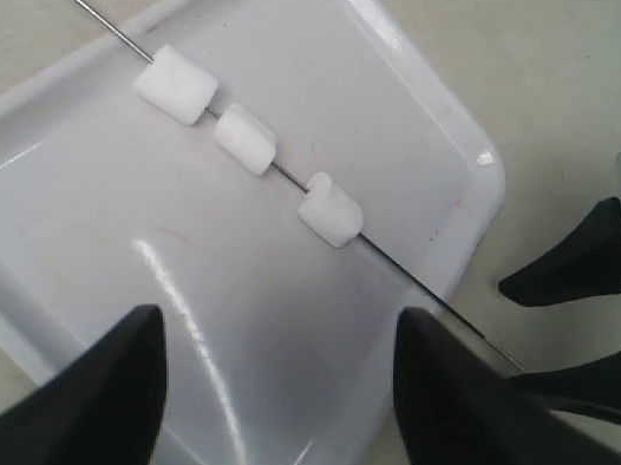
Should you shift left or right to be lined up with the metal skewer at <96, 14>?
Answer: Left
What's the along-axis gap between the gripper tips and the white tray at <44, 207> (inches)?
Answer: 3.8 in
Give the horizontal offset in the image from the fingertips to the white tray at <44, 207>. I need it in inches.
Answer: 3.4 in left
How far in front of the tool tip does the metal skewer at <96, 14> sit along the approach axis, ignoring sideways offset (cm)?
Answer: 15.8 cm
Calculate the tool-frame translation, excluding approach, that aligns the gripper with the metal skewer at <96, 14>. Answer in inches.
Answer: 3.1 in left, then 2.2 in up
